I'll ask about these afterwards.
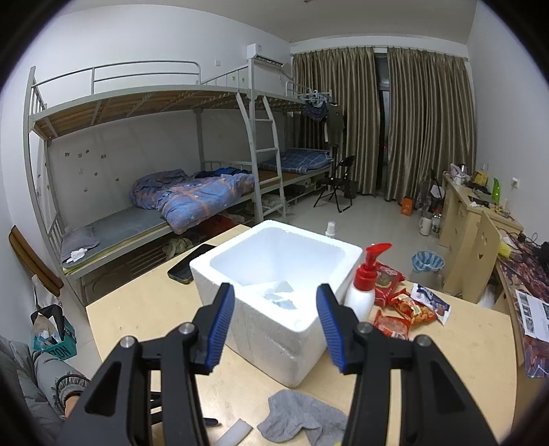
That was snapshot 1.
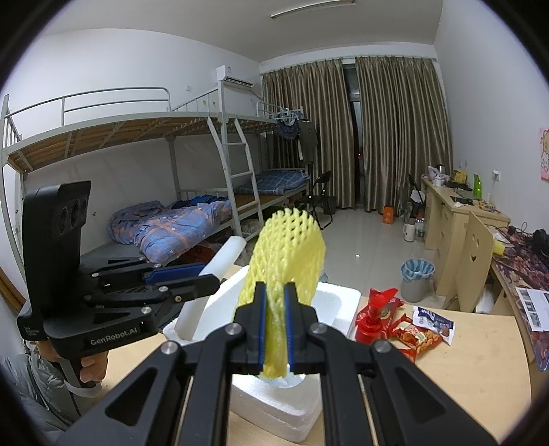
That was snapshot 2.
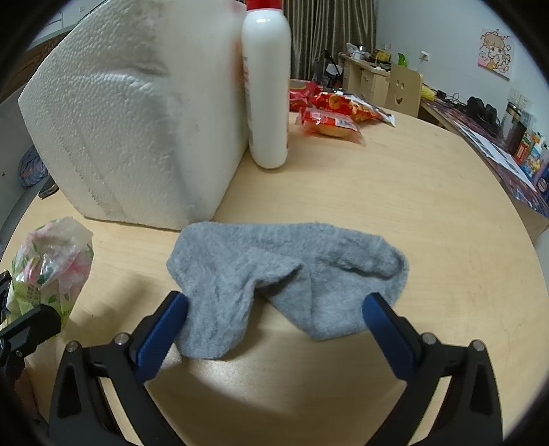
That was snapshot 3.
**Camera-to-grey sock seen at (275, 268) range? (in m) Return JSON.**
{"estimate_m": 0.09}

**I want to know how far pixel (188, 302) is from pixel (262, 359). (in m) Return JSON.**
{"estimate_m": 0.05}

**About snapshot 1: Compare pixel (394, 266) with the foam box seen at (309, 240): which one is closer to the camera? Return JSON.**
{"estimate": "foam box seen at (309, 240)"}

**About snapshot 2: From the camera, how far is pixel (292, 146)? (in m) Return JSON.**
{"estimate_m": 3.55}

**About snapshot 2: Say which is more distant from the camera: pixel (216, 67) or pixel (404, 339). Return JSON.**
{"estimate": "pixel (216, 67)"}

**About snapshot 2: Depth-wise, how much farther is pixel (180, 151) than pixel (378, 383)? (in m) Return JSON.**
{"estimate_m": 2.32}

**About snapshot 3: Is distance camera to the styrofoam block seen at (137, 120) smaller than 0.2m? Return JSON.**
{"estimate": true}

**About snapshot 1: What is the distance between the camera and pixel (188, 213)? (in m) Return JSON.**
{"estimate_m": 1.35}

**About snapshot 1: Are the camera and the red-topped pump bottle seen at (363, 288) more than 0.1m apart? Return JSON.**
{"estimate": true}

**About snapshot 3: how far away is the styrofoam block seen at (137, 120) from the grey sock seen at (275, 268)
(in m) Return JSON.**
{"estimate_m": 0.10}

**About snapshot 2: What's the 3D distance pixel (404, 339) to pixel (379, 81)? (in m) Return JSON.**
{"estimate_m": 3.52}

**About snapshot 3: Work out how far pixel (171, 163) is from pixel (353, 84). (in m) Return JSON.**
{"estimate_m": 2.23}

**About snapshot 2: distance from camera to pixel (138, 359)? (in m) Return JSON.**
{"estimate_m": 0.29}

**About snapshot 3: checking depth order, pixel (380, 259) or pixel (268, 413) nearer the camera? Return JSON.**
{"estimate": "pixel (268, 413)"}

